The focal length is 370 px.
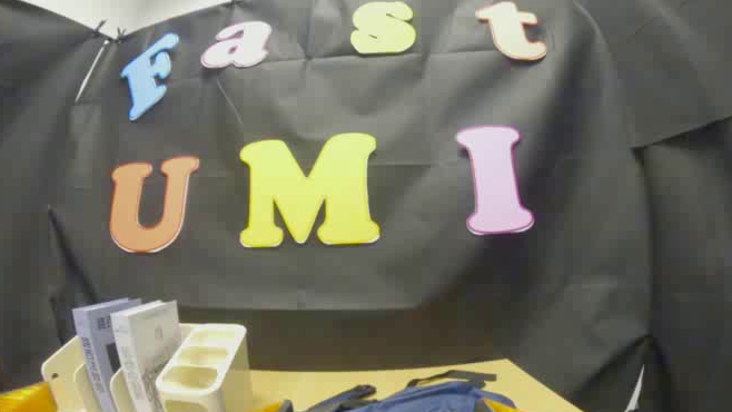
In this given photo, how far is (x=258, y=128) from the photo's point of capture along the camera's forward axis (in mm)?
960

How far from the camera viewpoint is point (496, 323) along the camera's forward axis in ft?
2.611

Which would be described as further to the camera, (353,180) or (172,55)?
(172,55)

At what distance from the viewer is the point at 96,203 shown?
3.124ft

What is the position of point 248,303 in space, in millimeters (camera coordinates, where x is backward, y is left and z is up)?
(-839, 293, -262)

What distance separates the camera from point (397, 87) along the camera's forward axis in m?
0.958

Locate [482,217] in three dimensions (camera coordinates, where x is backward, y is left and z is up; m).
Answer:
(-0.800, -0.262, -0.023)

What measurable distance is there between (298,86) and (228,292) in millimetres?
660

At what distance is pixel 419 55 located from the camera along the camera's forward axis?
975 mm

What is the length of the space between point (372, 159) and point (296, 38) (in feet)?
1.762

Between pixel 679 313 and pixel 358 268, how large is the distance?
788mm

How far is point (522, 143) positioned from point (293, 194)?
0.577 meters

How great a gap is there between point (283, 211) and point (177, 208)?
1.052ft

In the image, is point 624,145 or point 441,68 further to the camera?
point 441,68

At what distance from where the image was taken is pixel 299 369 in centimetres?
81.3

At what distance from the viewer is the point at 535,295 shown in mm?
787

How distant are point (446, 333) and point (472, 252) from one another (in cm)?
22.9

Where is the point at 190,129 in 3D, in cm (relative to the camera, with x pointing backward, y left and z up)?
(-98.1, 51.3, 27.8)

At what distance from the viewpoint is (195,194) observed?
93.3 centimetres

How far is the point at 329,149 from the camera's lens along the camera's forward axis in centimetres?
91.5

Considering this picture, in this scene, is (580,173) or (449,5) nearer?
(580,173)
